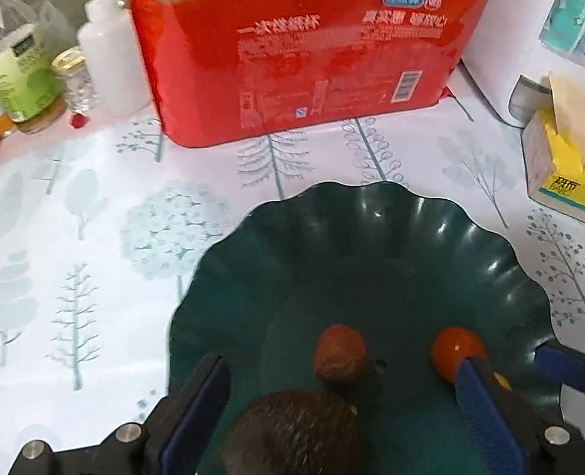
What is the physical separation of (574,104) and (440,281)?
0.698 ft

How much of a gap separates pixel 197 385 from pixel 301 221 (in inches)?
6.12

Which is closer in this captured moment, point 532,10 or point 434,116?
point 532,10

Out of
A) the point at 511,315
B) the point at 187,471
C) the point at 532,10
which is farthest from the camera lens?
the point at 532,10

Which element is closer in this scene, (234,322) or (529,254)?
(234,322)

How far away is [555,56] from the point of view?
23.5 cm

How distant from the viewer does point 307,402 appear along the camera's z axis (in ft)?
0.473

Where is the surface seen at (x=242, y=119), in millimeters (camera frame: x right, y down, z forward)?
(-42, -96, 284)

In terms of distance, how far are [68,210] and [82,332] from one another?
0.115m

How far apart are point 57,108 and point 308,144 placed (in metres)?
0.299

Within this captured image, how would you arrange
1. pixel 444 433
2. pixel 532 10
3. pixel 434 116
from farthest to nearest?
pixel 434 116, pixel 532 10, pixel 444 433

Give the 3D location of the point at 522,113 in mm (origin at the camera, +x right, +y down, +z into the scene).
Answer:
(240, -140, 315)

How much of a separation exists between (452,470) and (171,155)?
0.316 metres

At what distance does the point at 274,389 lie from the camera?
0.623ft

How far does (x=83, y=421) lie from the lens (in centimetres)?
18.0

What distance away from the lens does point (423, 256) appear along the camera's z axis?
234 mm

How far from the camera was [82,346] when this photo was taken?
20.7 centimetres

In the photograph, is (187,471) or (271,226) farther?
(271,226)

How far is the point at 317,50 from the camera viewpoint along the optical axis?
238 mm

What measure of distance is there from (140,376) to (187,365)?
0.044 m

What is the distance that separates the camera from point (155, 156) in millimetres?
300

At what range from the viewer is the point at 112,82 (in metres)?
0.302

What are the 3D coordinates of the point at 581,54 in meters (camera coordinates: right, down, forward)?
(0.281, -0.197, 0.245)
